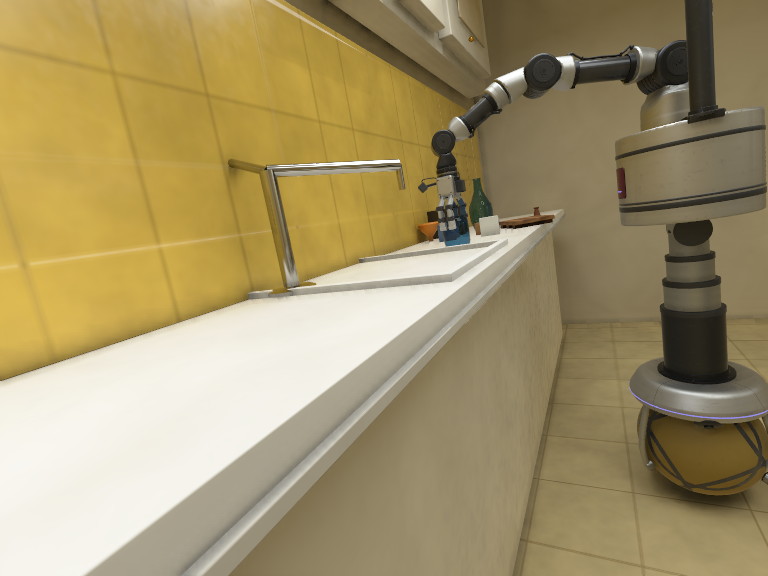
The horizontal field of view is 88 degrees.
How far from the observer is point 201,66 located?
2.777 feet

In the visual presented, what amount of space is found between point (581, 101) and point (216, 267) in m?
2.877

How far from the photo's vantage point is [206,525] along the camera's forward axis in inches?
8.25

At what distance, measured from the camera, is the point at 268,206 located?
2.792 feet

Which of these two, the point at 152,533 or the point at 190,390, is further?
the point at 190,390

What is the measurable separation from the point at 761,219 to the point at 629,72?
7.076 feet

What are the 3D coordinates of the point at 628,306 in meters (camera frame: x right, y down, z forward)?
(1.799, 0.136, 2.908)

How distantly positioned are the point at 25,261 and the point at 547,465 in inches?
65.91

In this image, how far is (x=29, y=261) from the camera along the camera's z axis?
56.6cm

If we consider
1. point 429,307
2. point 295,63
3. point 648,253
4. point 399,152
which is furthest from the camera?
point 648,253

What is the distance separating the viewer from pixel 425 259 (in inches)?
43.08

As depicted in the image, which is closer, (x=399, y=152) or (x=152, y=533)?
(x=152, y=533)

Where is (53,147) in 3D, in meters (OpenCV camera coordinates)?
(-0.503, -0.214, 0.602)

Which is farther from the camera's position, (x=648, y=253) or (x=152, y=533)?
(x=648, y=253)

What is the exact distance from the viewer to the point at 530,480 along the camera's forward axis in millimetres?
1443

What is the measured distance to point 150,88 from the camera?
0.743 meters

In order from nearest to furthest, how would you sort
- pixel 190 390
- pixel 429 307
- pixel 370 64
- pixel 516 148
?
pixel 190 390 < pixel 429 307 < pixel 370 64 < pixel 516 148

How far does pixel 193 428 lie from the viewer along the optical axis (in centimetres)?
27.8

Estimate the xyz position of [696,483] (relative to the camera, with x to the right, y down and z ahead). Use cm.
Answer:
(94.2, 58.9, 119.1)

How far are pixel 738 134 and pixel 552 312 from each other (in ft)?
5.200

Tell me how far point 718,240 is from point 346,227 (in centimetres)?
265.3

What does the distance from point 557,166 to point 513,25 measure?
3.460 feet

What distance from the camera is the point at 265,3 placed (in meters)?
1.035
